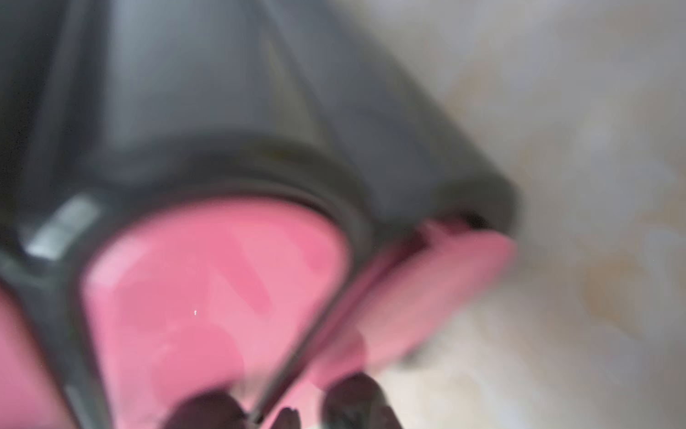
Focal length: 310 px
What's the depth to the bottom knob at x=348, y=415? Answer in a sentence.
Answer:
The z-distance from the camera to the bottom knob at x=348, y=415 is 4.2 inches.
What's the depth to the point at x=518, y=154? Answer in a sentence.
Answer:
The z-distance from the camera to the point at x=518, y=154 is 4.1 inches.
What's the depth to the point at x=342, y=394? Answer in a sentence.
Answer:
The z-distance from the camera to the point at x=342, y=394 is 4.3 inches.
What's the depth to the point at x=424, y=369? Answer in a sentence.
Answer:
The z-distance from the camera to the point at x=424, y=369 is 5.2 inches.
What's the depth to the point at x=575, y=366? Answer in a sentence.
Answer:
The z-distance from the camera to the point at x=575, y=366 is 3.4 inches.
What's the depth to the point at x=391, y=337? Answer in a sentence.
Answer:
The z-distance from the camera to the point at x=391, y=337 is 4.2 inches.
